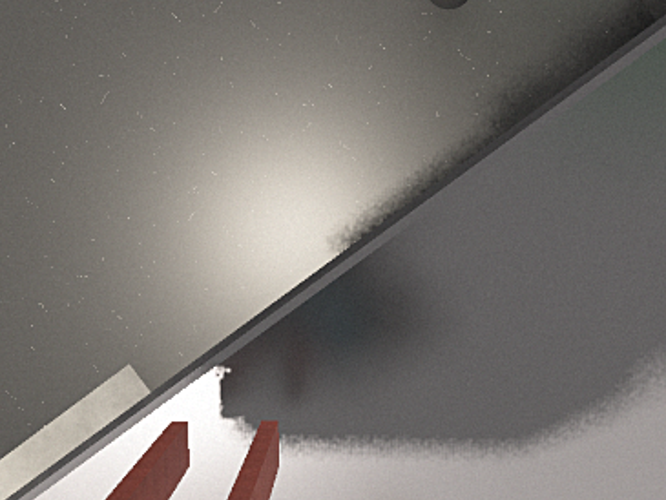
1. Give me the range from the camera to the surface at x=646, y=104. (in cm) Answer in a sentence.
The z-distance from the camera to the surface at x=646, y=104 is 10.6cm.
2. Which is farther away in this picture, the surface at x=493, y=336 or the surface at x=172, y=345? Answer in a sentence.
Between the surface at x=493, y=336 and the surface at x=172, y=345, the one lying at greater depth is the surface at x=172, y=345.
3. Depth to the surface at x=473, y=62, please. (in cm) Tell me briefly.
The camera depth at the surface at x=473, y=62 is 93.0cm.
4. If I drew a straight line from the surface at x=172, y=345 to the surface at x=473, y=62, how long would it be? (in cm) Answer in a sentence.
The real-world distance between the surface at x=172, y=345 and the surface at x=473, y=62 is approximately 80.9cm.
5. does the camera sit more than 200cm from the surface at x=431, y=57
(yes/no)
No
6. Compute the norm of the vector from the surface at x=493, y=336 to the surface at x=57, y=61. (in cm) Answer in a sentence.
In the real scene, the surface at x=493, y=336 and the surface at x=57, y=61 are separated by 111.2cm, point to point.
